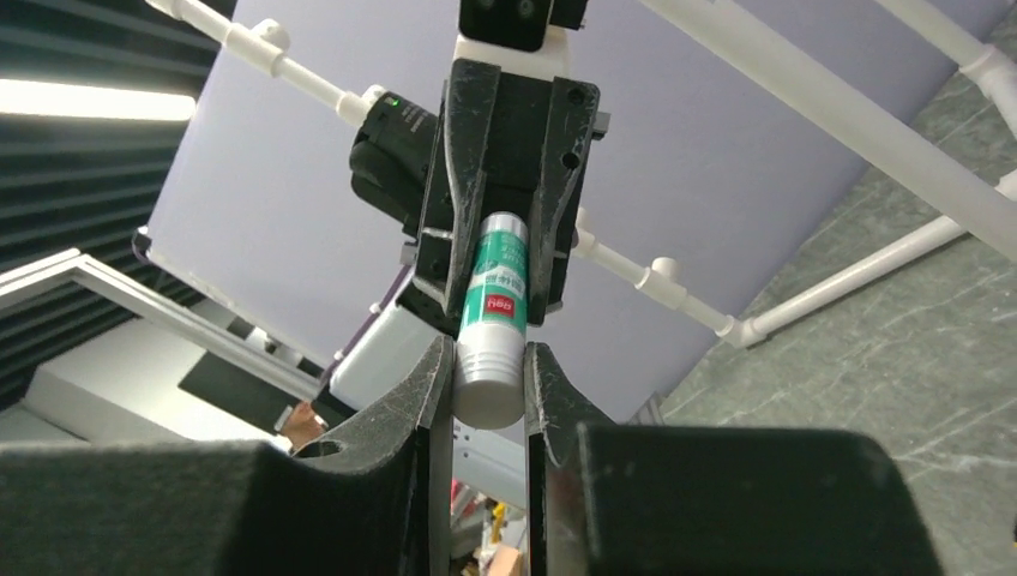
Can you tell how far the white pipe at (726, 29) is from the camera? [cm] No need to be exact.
27 centimeters.
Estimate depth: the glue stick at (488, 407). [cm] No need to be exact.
13 centimeters.
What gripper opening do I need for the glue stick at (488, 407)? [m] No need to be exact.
0.02 meters.
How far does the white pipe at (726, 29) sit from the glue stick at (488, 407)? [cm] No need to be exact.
25 centimeters.
